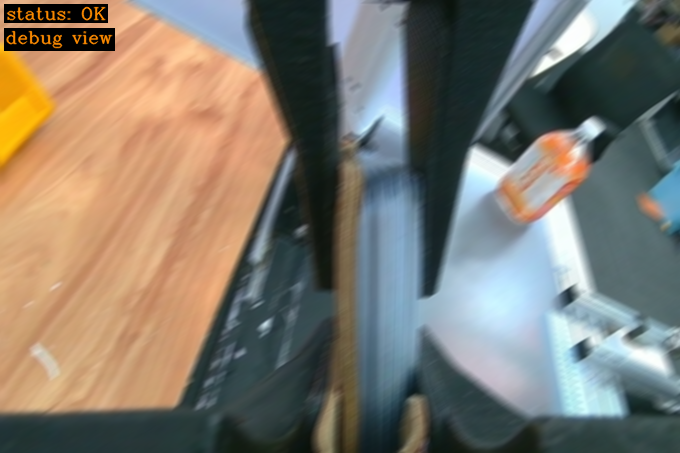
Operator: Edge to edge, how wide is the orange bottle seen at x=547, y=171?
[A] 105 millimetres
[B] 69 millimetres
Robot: [A]
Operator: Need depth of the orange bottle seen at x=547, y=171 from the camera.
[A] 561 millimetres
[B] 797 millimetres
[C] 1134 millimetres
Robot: [B]
